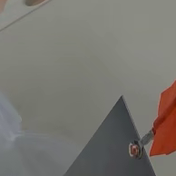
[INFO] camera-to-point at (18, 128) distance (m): 0.29
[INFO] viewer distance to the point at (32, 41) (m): 0.32
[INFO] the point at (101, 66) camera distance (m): 0.30
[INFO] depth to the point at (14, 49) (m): 0.32
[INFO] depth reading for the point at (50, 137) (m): 0.28
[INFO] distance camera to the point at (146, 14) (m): 0.31
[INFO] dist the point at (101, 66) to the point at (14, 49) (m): 0.08
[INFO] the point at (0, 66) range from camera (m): 0.32
